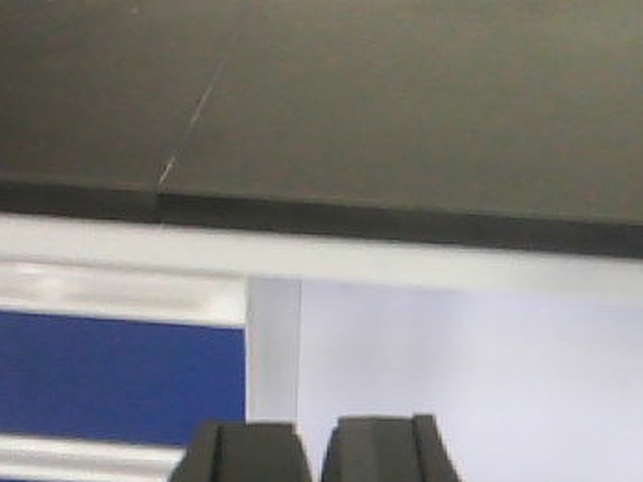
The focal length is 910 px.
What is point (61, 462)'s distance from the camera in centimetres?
63.1

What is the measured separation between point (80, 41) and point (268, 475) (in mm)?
630

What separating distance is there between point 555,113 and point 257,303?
9.14 inches

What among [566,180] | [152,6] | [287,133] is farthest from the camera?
[152,6]

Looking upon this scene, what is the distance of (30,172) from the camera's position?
0.515 m

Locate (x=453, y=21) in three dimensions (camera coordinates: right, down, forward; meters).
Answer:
(0.108, -0.180, 0.755)

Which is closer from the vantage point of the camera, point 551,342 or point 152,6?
point 152,6

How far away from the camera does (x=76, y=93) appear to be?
0.606 m

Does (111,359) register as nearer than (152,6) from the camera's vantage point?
Yes

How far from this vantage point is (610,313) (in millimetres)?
939

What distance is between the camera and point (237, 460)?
0.109m

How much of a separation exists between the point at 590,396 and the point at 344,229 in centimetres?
58.7

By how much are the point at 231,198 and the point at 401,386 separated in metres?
0.557

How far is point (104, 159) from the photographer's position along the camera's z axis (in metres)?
0.529

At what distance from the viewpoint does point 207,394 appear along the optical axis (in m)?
0.590

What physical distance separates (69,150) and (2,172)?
0.135ft

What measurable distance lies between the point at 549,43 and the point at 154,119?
326 millimetres

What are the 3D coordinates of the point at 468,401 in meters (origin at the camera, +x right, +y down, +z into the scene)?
(0.162, 0.176, 1.004)

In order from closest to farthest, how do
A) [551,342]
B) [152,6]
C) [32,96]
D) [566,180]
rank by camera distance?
[566,180], [32,96], [152,6], [551,342]

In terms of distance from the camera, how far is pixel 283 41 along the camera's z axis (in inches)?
27.46

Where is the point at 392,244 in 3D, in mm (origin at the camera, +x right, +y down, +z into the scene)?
(39, 2, 498)

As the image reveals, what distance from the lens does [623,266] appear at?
0.486 metres

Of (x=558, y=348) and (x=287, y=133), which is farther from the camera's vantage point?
(x=558, y=348)
